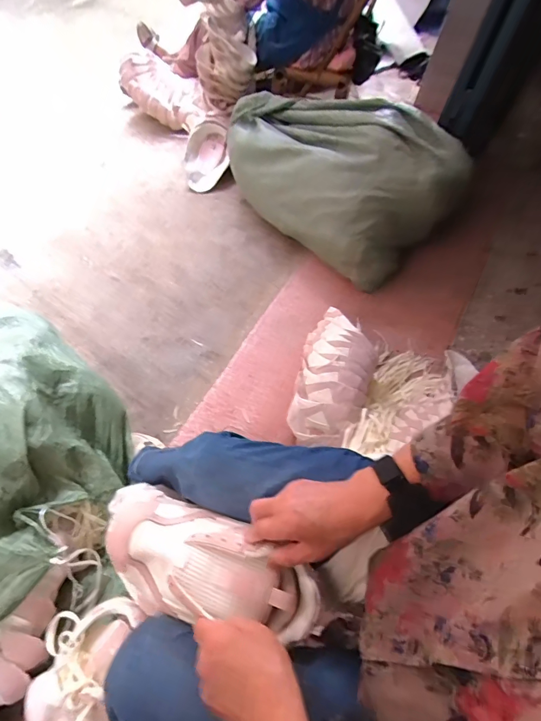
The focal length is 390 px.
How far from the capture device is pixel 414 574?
1.094 ft

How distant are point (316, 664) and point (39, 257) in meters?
1.34

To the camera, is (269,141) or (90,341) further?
(269,141)

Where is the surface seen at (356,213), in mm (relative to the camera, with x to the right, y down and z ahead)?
(234, -401, 1075)

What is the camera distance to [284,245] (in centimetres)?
131.6

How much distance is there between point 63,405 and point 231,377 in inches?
15.89

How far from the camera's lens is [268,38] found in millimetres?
1430

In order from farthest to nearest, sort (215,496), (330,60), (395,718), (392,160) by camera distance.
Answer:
(330,60)
(392,160)
(215,496)
(395,718)

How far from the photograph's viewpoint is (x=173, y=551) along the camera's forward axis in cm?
41.3

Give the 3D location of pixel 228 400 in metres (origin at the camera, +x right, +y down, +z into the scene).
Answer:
(-0.106, 0.102, 0.999)

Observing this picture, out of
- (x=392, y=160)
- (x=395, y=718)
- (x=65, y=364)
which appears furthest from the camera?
(x=392, y=160)

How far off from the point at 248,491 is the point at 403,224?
92.5cm

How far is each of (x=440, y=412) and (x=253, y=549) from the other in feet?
2.08

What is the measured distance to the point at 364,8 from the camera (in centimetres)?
156.3

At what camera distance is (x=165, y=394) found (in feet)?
3.34

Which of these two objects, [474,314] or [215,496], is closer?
[215,496]

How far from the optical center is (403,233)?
1122 millimetres

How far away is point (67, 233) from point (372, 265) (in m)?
1.00

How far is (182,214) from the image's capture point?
1411 mm

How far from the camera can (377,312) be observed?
118.9 cm

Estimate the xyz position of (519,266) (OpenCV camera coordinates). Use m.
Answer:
(0.801, -0.301, 1.269)

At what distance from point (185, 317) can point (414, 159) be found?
755 mm
